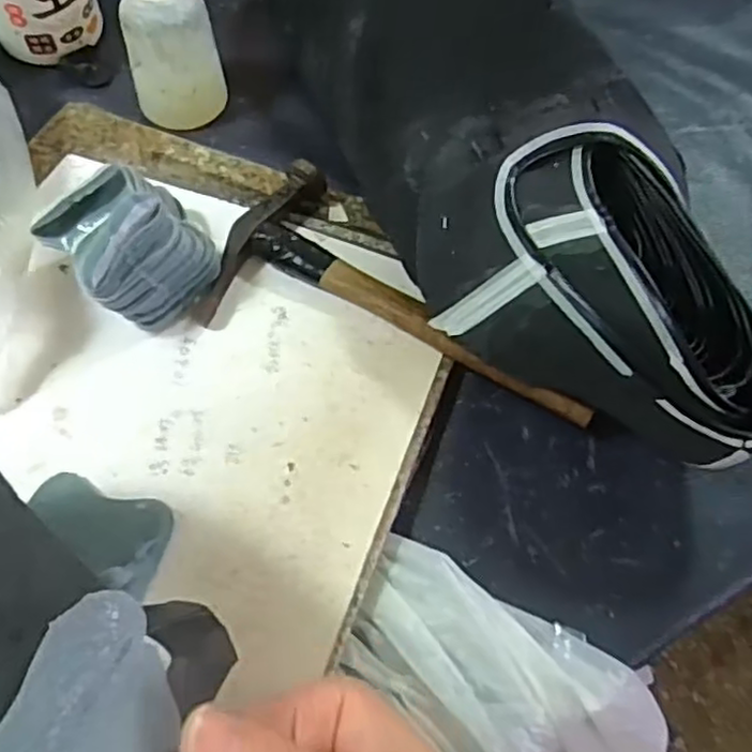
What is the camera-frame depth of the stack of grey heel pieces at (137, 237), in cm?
41.6
